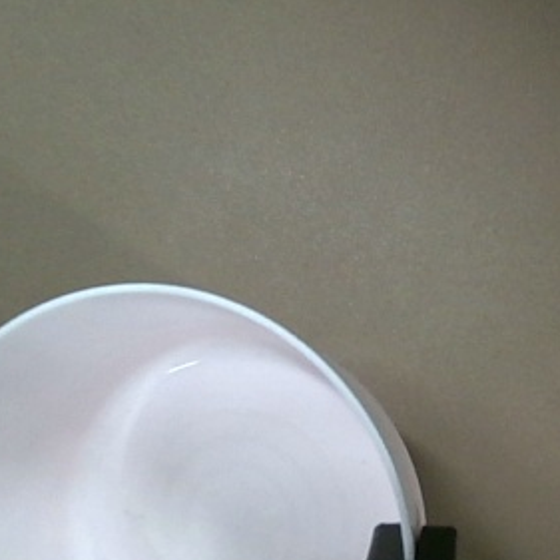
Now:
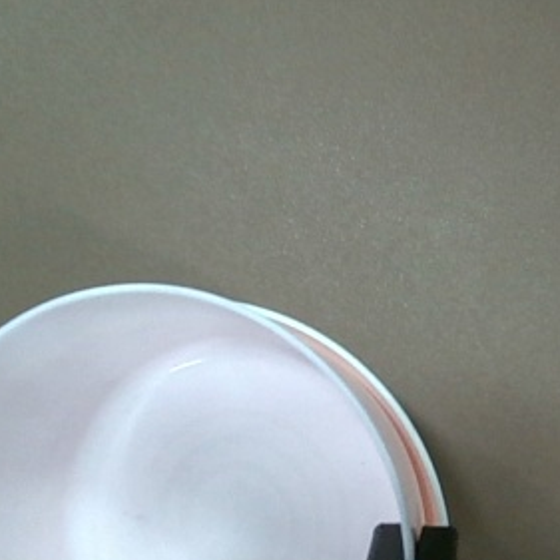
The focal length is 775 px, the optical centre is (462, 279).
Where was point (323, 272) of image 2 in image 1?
[286, 274]
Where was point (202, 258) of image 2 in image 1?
[188, 258]
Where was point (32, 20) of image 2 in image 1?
[53, 56]
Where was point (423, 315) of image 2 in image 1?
[364, 312]
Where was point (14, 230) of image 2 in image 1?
[33, 228]
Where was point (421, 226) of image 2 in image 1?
[366, 241]
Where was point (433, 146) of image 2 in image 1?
[378, 178]
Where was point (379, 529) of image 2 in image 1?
on the gripper
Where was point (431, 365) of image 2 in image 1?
[369, 352]
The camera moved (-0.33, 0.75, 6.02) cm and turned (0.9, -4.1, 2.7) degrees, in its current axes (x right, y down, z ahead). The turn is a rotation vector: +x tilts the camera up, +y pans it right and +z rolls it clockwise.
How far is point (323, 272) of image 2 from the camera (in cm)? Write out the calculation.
Same point in image 1: (286, 274)
Lens distortion: small
With the camera's turn undone = (286, 274) rotated by (-0.9, 4.1, -2.7) degrees = (344, 293)
Shift in x = 344 - 323 = 21 px
Pixels from centre = 344 - 462 = -118 px
Depth = (focal length * move right - pixels from centre * move ahead) / shift = (775 * (-0.33) - (-118) * 6.02) / 21 = (-255.75 - (-710.36)) / 21 = 454.61 / 21 = 21.6 cm
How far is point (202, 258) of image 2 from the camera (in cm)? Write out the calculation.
Same point in image 1: (188, 258)
Lens distortion: small
With the camera's turn undone = (188, 258) rotated by (-0.9, 4.1, -2.7) degrees = (249, 282)
Shift in x = 249 - 202 = 47 px
Pixels from centre = 249 - 462 = -213 px
Depth = (focal length * move right - pixels from centre * move ahead) / shift = (775 * (-0.33) - (-213) * 6.02) / 47 = (-255.75 - (-1282.26)) / 47 = 1026.51 / 47 = 21.8 cm
